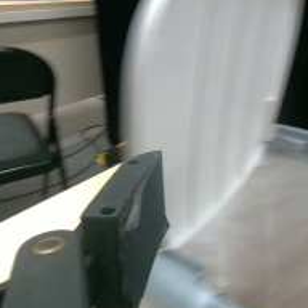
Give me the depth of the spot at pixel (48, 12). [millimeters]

Depth: 1505 mm.

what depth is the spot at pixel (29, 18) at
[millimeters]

Depth: 1481 mm.

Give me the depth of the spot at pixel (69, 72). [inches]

Approximately 68 in.

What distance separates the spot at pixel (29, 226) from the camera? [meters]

Somewhere near 0.54 m.

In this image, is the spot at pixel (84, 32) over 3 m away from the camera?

Nope.

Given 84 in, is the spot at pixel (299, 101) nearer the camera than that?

Yep.

